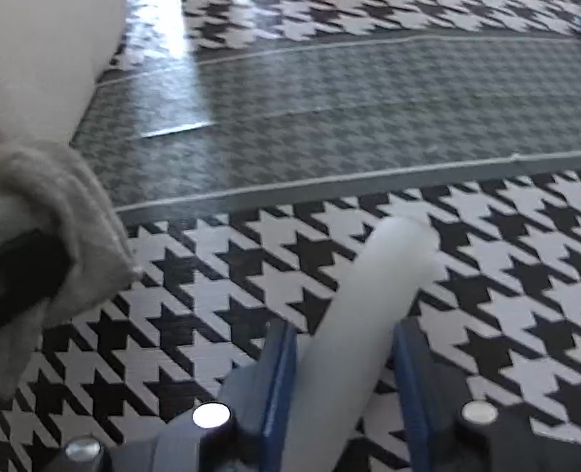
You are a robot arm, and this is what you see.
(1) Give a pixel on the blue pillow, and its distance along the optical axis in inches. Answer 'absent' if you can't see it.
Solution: absent
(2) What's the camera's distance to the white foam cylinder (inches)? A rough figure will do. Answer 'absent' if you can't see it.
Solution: About 5 inches from the camera.
